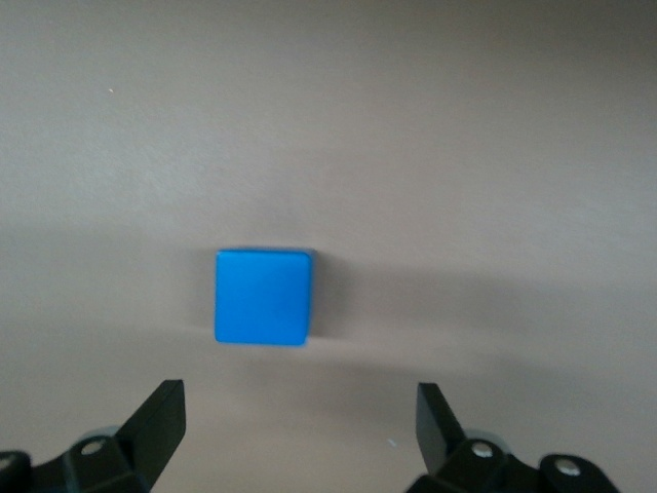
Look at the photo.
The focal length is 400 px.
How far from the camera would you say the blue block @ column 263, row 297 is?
~20.5 centimeters
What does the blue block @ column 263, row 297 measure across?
~5.0 centimeters
